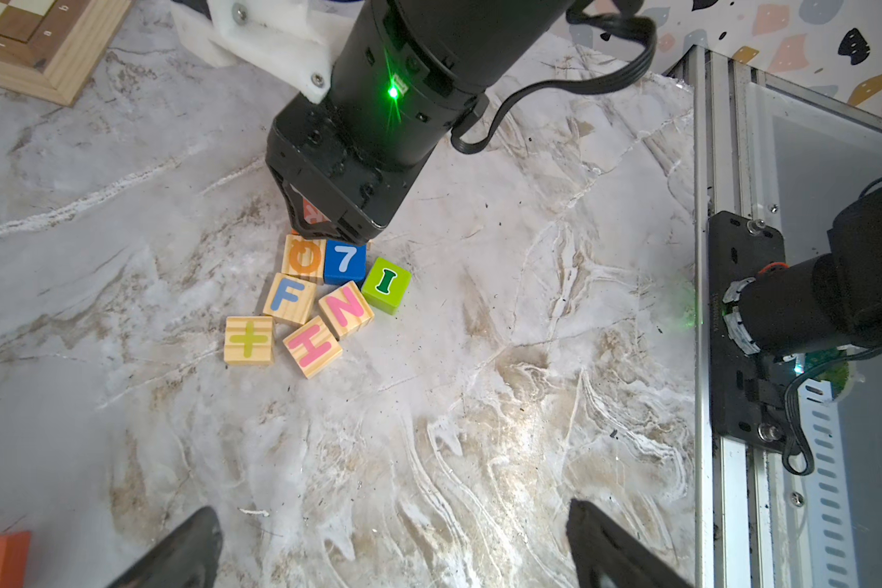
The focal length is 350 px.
With 0.55 m more along my pointing direction, would I still be short of the chessboard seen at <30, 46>? Reply YES or NO.
NO
What's the range from the camera to the cube seen at <387, 280> (meters)? Digits only.
0.254
sideways + vertical offset from gripper axis to the chessboard
[meters] Digits only. Count right and down as positive.
-0.259, -0.141
How far would the fingers have to move in a straight line to touch the block seen at <314, 347> (meters)? Digits only.
0.158
